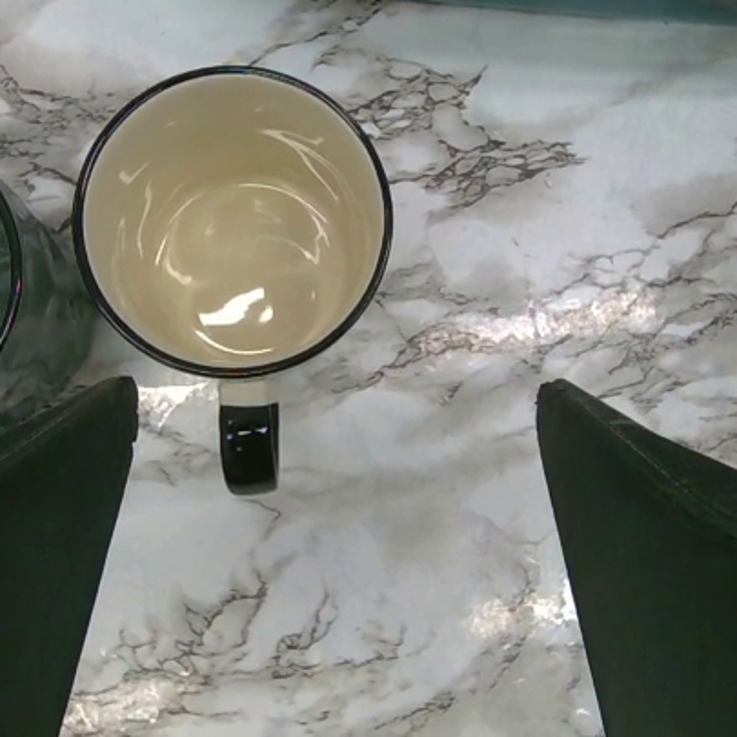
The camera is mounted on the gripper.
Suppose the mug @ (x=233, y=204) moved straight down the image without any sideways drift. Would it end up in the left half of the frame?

Yes.

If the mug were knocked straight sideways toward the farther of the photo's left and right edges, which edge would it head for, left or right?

Right.

